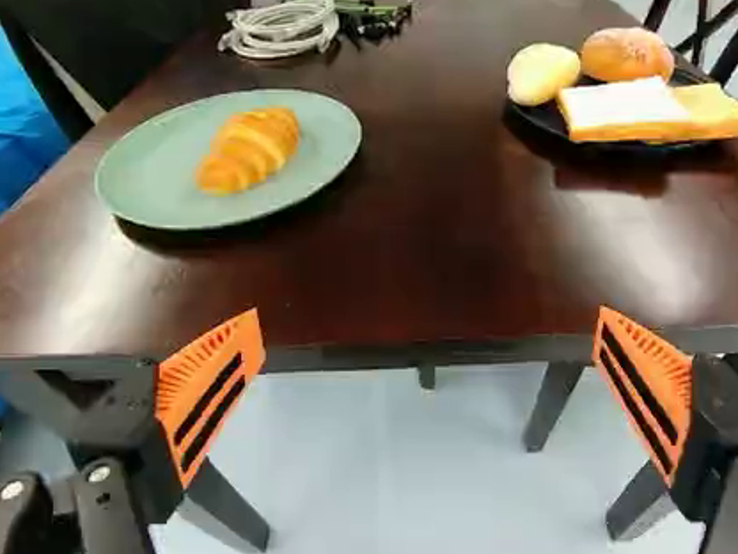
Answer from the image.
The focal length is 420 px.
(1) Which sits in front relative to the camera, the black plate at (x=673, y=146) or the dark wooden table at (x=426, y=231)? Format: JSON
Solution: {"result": "dark wooden table"}
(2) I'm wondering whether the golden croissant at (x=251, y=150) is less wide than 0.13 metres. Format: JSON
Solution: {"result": true}
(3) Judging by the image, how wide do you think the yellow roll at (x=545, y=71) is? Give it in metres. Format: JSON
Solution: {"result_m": 0.090}
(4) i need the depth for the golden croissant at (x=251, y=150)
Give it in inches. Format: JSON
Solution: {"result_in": 15.6}
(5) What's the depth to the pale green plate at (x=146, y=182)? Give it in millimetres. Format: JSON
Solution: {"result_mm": 405}
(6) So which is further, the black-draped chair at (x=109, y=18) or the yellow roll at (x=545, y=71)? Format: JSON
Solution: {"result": "black-draped chair"}
